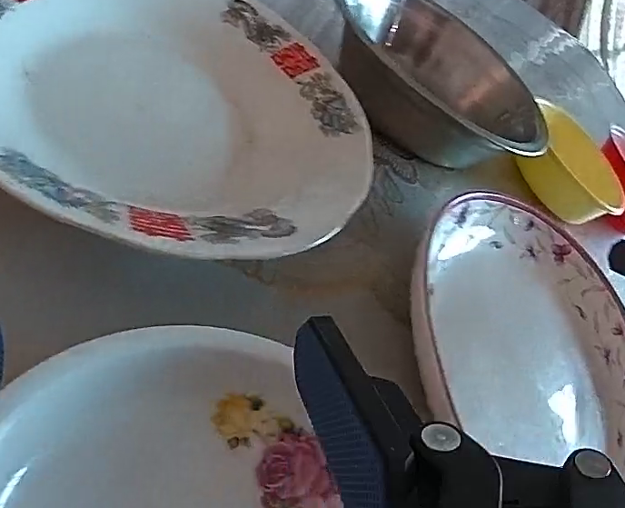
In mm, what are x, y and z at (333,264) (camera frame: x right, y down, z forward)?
(10, 5, 249)

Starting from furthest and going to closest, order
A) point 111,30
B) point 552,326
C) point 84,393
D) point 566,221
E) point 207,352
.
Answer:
1. point 566,221
2. point 552,326
3. point 111,30
4. point 207,352
5. point 84,393

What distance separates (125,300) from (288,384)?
63 mm

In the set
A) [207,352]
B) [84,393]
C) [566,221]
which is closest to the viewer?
[84,393]

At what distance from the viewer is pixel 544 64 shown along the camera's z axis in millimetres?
665

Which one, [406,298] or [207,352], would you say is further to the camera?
[406,298]

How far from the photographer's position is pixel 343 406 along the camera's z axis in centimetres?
9.4

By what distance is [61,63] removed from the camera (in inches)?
8.75

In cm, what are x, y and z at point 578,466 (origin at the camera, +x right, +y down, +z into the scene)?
(4.7, 3.6, 8.1)

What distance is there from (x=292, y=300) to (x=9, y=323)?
0.110 meters

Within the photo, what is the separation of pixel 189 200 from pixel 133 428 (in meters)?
0.103

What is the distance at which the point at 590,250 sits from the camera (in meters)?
0.410

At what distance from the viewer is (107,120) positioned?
0.226 m

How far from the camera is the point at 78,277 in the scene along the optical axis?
0.586 ft

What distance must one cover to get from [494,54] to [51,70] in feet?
1.031

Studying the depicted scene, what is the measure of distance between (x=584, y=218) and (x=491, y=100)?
115mm

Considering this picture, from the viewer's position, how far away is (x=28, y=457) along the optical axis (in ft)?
0.412

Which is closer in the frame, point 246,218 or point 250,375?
point 250,375

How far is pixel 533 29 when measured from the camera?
2.482 feet

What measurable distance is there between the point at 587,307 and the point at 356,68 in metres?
0.205

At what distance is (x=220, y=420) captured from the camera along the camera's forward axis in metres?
0.168

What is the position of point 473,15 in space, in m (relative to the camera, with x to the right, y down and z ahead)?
(0.213, -0.275, 0.623)
